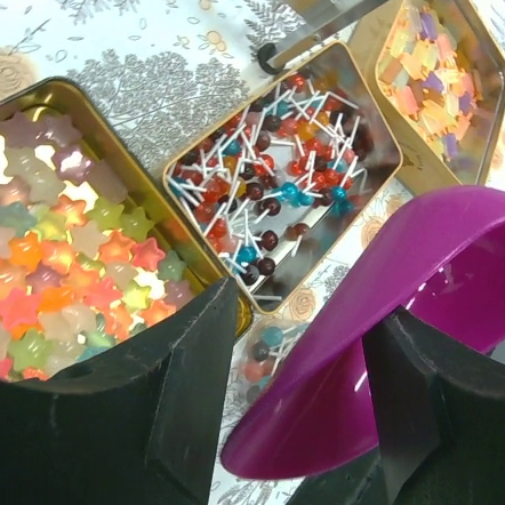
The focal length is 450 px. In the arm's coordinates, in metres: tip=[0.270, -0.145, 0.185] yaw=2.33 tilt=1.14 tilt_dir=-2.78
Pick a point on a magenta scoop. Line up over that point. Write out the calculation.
Magenta scoop: pixel (475, 259)
Where the gripper would land: (296, 290)
Offset right in the picture ≈ 0.049 m
Offset up in the picture ≈ 0.010 m
Picture right, in the arm's axes = (cos(yaw), sin(yaw)) = (cos(2.33), sin(2.33)) = (-0.688, 0.725)
Picture up, in the arm's axes = (-sin(yaw), cos(yaw)) = (-0.725, -0.688)
Move = offset right * picture right + offset up * picture up = 0.049 * (-0.688, 0.725) + 0.010 * (-0.725, -0.688) = (-0.041, 0.029) m
Target = tip + move = (0.270, -0.145) + (-0.041, 0.029) = (0.229, -0.116) m
Length of the move = sqrt((-0.041)^2 + 0.029^2) = 0.050 m
Lined up before the move (within 0.02 m)? 0.050 >= 0.02, so no
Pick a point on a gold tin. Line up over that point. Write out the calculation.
Gold tin: pixel (425, 171)
Where the gripper would land: (296, 290)
Offset right in the picture ≈ 0.257 m
Offset up in the picture ≈ 0.109 m
Picture right, in the arm's axes = (cos(yaw), sin(yaw)) = (cos(2.33), sin(2.33)) = (-0.688, 0.725)
Picture up, in the arm's axes = (-sin(yaw), cos(yaw)) = (-0.725, -0.688)
Move = offset right * picture right + offset up * picture up = 0.257 * (-0.688, 0.725) + 0.109 * (-0.725, -0.688) = (-0.256, 0.111) m
Target = tip + move = (0.270, -0.145) + (-0.256, 0.111) = (0.014, -0.034) m
Length of the move = sqrt((-0.256)^2 + 0.111^2) = 0.279 m
Lined up before the move (within 0.02 m)? 0.279 >= 0.02, so no
